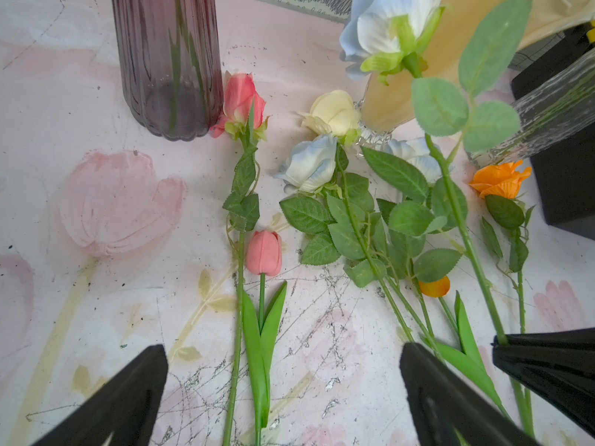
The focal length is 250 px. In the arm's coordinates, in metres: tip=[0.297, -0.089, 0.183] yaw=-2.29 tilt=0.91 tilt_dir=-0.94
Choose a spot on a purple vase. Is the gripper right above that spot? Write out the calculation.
Purple vase: at (167, 41)
Going straight down, the gripper lands at: (238, 343)
Offset right in the image ≈ -0.080 m
Offset up in the image ≈ 0.201 m
Image right, in the arm's axes = (cos(yaw), sin(yaw)) = (cos(-2.29), sin(-2.29)) = (-0.659, -0.752)
Image up, in the arm's axes = (-sin(yaw), cos(yaw)) = (0.752, -0.659)
Move = offset right * image right + offset up * image up = -0.080 * (-0.659, -0.752) + 0.201 * (0.752, -0.659) = (0.204, -0.072) m
Goal = tip + move = (0.297, -0.089) + (0.204, -0.072) = (0.501, -0.161) m
Length of the move = sqrt(0.204^2 + (-0.072)^2) = 0.216 m
Lined up (within 0.02 m)? 0.216 >= 0.02, so no
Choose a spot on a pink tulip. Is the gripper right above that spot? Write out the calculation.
Pink tulip: at (264, 246)
Going straight down, the gripper lands at: (238, 343)
Offset right in the image ≈ 0.017 m
Offset up in the image ≈ 0.081 m
Image right, in the arm's axes = (cos(yaw), sin(yaw)) = (cos(-2.29), sin(-2.29)) = (-0.659, -0.752)
Image up, in the arm's axes = (-sin(yaw), cos(yaw)) = (0.752, -0.659)
Move = offset right * image right + offset up * image up = 0.017 * (-0.659, -0.752) + 0.081 * (0.752, -0.659) = (0.050, -0.066) m
Goal = tip + move = (0.297, -0.089) + (0.050, -0.066) = (0.347, -0.155) m
Length of the move = sqrt(0.050^2 + (-0.066)^2) = 0.083 m
Lined up (within 0.02 m)? 0.083 >= 0.02, so no
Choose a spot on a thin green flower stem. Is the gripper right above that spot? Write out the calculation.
Thin green flower stem: at (448, 312)
Going straight down, the gripper lands at: (238, 343)
Offset right in the image ≈ 0.266 m
Offset up in the image ≈ 0.030 m
Image right, in the arm's axes = (cos(yaw), sin(yaw)) = (cos(-2.29), sin(-2.29)) = (-0.659, -0.752)
Image up, in the arm's axes = (-sin(yaw), cos(yaw)) = (0.752, -0.659)
Move = offset right * image right + offset up * image up = 0.266 * (-0.659, -0.752) + 0.030 * (0.752, -0.659) = (-0.153, -0.220) m
Goal = tip + move = (0.297, -0.089) + (-0.153, -0.220) = (0.144, -0.309) m
Length of the move = sqrt((-0.153)^2 + (-0.220)^2) = 0.268 m
Lined up (within 0.02 m)? 0.268 >= 0.02, so no
